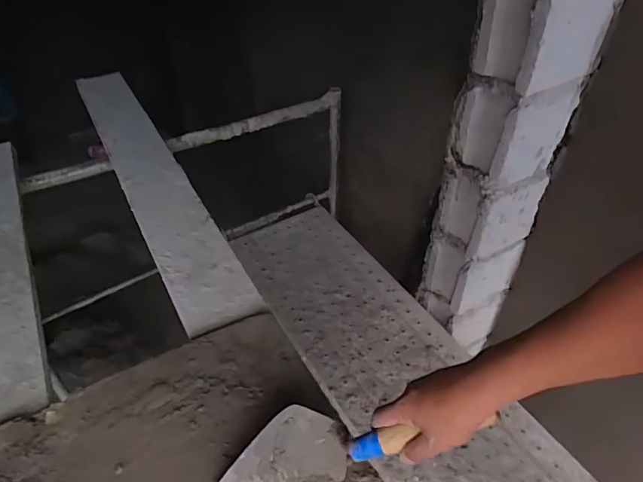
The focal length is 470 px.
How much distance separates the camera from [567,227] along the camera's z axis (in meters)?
1.265

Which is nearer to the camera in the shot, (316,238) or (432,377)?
(432,377)

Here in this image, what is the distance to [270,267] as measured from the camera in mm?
1633

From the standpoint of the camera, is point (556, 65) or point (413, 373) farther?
point (413, 373)

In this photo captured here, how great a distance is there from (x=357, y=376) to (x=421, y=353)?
0.652 ft

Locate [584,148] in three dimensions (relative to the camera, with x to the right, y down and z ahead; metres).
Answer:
(0.613, -0.215, 1.100)

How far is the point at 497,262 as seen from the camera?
1.310 m

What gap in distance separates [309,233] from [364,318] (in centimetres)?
44.2

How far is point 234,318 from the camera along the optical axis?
2.902ft

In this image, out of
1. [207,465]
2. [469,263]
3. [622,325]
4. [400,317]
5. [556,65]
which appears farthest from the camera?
[400,317]

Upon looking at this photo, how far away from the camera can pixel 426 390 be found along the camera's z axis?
1.667ft

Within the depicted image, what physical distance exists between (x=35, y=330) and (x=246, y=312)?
0.387 m

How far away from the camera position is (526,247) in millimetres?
1321

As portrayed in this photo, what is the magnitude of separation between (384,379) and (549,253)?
0.583m

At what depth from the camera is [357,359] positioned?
1.348 m

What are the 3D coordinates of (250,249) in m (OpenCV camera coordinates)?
(-0.253, 0.031, 1.685)

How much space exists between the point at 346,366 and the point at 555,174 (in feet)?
2.431

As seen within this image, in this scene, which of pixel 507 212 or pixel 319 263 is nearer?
pixel 507 212

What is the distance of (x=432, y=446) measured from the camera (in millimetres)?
504

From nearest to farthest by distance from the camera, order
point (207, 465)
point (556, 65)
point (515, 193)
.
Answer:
point (207, 465)
point (556, 65)
point (515, 193)

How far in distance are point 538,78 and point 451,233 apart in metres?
0.470

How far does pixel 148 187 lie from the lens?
1170 millimetres

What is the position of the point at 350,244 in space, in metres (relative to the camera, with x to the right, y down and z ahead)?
(0.110, 0.013, 1.770)
